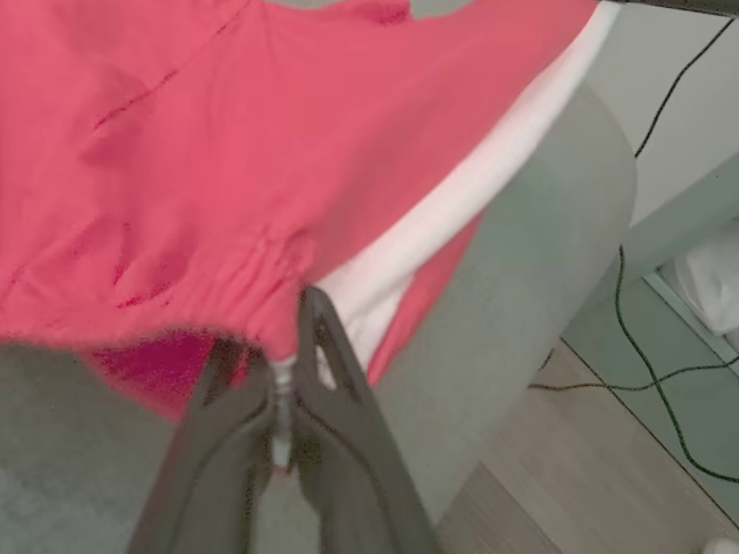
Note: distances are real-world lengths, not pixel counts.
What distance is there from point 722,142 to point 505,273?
2.377ft

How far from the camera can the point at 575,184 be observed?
476 millimetres

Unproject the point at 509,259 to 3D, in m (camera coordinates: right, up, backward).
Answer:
(0.078, 0.010, -0.377)

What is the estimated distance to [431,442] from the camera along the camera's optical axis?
0.270 m

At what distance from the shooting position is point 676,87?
0.967 meters

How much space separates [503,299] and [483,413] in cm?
7.5

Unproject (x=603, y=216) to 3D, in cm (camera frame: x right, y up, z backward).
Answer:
(16.4, 4.4, -48.0)

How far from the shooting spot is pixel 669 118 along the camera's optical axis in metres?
0.984

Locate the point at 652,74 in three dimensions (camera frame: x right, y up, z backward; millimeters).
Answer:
(405, 293, -975)

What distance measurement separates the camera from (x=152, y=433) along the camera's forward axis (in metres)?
0.193

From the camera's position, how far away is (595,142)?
54.0cm

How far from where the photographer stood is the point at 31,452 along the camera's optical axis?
6.54 inches

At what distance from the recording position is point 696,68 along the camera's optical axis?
0.942 metres

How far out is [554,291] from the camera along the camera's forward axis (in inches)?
15.29
